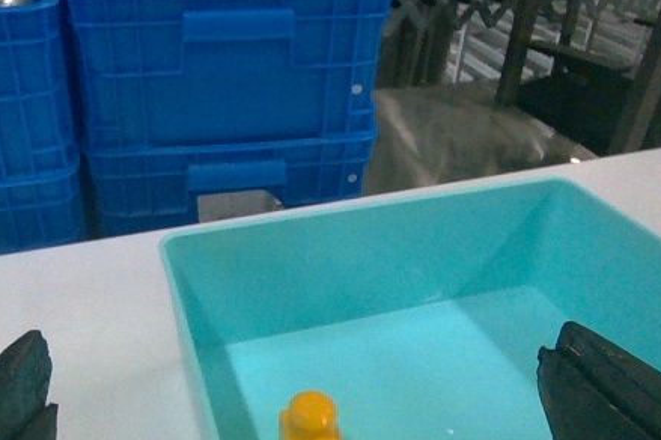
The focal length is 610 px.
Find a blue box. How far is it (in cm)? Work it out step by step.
Location: (191, 67)
Opposite edges: (79, 58), (380, 30)
Span in pixels = √((380 - 79)² + (58 - 30)²) = 302 px
Physical span ≈ 29.8 cm
Distance from the camera = focal length × physical span / span in pixels = 610 × 29.8 / 302 = 60.2 cm
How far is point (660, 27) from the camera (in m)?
1.104
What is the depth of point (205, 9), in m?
0.569
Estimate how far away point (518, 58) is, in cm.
147.4
